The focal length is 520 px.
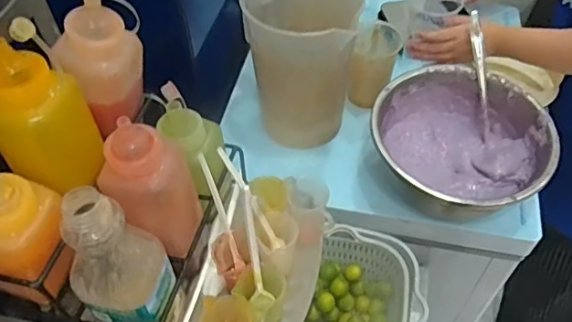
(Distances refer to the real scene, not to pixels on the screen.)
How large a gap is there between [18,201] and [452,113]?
640 millimetres

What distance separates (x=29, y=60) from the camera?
1.583 feet

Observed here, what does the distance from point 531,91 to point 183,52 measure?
0.618 meters

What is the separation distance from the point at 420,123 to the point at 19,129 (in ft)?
1.910

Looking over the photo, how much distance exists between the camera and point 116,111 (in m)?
0.574

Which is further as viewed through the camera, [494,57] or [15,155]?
[494,57]

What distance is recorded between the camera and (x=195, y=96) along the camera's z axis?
2.861 feet

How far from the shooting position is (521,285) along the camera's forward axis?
1275mm

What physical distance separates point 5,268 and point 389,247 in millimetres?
453

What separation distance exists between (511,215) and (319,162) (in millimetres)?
308

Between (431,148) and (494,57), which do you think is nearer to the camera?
(431,148)

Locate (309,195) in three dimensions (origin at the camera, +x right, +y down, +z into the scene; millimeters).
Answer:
(33, 48, 724)

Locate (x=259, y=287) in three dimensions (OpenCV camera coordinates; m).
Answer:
(-0.030, 0.143, 0.584)

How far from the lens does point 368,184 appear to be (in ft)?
2.664

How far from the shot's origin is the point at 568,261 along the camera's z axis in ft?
3.834

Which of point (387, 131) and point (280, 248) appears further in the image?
point (387, 131)

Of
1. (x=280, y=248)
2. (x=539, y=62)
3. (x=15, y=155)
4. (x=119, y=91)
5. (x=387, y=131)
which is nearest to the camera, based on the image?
(x=15, y=155)

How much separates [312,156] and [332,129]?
5.5 centimetres

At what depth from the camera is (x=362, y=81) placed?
34.30 inches

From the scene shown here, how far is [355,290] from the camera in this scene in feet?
2.392

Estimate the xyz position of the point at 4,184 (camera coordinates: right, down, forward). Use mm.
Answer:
(-246, 21, 471)

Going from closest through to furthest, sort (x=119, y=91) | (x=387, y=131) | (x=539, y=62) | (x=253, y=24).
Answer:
1. (x=119, y=91)
2. (x=253, y=24)
3. (x=387, y=131)
4. (x=539, y=62)

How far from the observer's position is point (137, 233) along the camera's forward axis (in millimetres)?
513
